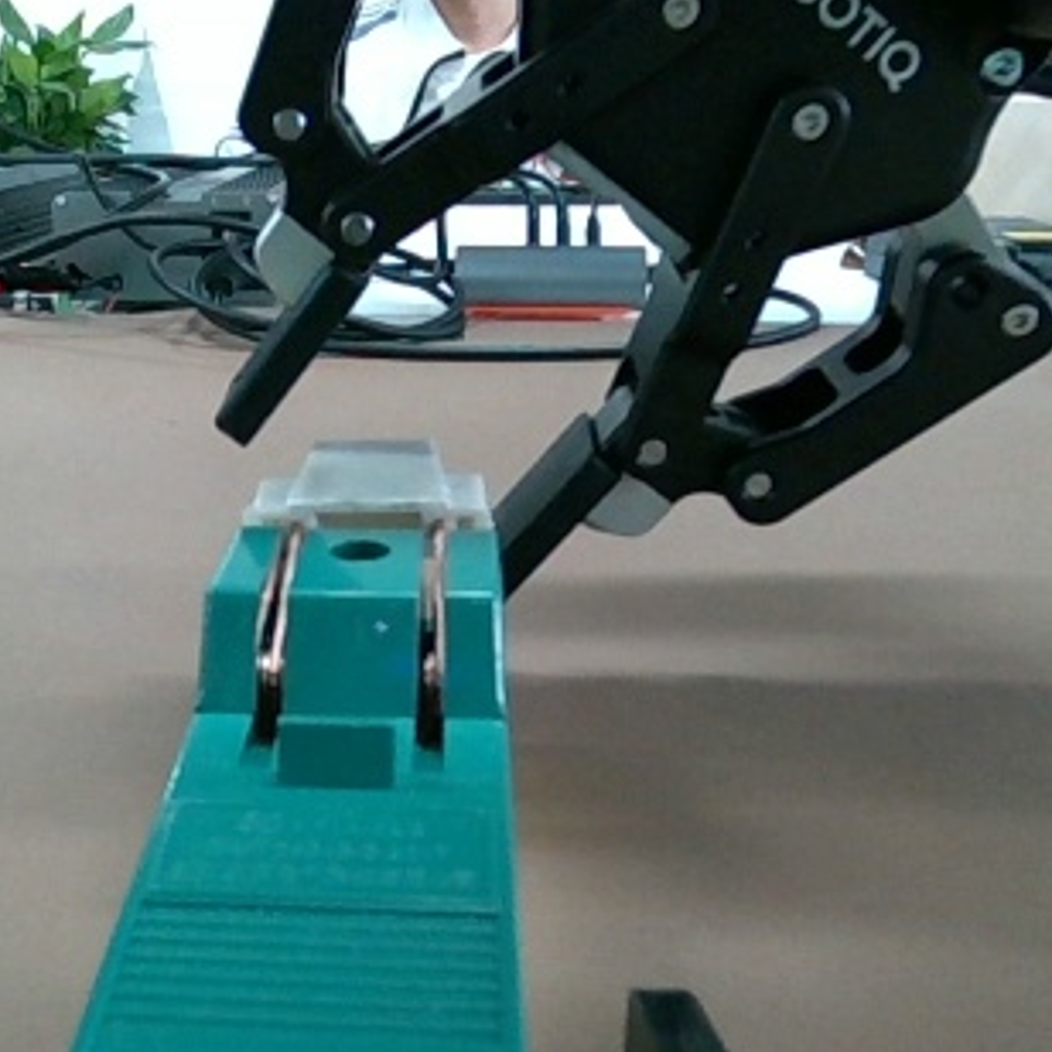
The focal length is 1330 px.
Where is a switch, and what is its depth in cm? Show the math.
Pixel: (309, 937)
Edge pixels: (131, 884), (517, 884)
Size in pixels = 517 - 131 = 386 px
Actual size ~ 4.3 cm
Distance from the camera = focal length * actual size / size in pixels = 1330 * 4.3 / 386 = 14.8 cm
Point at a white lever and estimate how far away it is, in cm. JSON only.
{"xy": [367, 483], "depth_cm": 21.8}
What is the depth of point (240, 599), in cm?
18.3
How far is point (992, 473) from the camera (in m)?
0.387
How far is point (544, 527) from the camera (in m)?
0.242
